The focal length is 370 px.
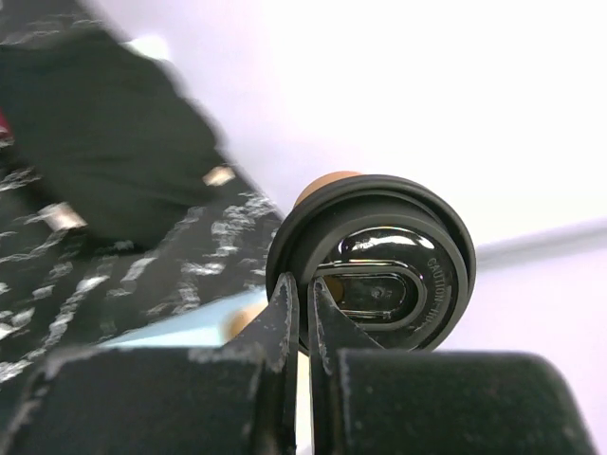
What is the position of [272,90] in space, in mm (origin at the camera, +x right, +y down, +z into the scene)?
(-56, -227, 597)

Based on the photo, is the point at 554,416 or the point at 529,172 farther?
the point at 529,172

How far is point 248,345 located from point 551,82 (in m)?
0.553

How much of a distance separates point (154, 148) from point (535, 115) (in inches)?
21.12

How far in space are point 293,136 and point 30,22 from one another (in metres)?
0.405

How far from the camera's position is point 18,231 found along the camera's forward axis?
0.437m

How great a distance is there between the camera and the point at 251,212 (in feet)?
2.409

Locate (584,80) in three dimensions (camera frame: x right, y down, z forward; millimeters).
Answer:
(346, -189, 458)

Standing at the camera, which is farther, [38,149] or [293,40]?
[293,40]

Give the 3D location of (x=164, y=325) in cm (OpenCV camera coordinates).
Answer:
(-17.8, 11.7, 46.0)

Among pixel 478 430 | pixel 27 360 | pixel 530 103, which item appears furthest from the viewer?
pixel 530 103

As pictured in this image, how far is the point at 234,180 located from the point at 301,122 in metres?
0.184

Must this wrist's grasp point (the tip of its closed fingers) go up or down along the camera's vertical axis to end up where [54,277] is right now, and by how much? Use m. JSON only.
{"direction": "down", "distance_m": 0.037}

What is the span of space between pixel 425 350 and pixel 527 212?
0.550 m

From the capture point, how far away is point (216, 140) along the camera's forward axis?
645 millimetres

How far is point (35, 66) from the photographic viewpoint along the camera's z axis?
44.0 cm

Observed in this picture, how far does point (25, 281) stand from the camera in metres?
0.429

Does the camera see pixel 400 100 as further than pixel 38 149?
Yes

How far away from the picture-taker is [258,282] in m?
0.699

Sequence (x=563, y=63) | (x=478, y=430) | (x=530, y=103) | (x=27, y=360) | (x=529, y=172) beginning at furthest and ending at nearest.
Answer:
(x=529, y=172) → (x=530, y=103) → (x=563, y=63) → (x=27, y=360) → (x=478, y=430)

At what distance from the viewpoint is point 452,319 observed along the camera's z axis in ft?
0.515

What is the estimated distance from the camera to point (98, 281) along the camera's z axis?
1.605 ft

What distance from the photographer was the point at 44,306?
436 mm

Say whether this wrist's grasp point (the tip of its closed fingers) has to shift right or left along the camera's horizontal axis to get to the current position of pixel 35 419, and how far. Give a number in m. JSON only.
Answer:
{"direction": "left", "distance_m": 0.021}

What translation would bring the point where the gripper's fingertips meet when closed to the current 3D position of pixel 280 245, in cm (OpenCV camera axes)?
(-0.9, -1.4, 0.2)

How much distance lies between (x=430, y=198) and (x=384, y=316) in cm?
5.3

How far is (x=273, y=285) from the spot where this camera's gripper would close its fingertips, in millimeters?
14
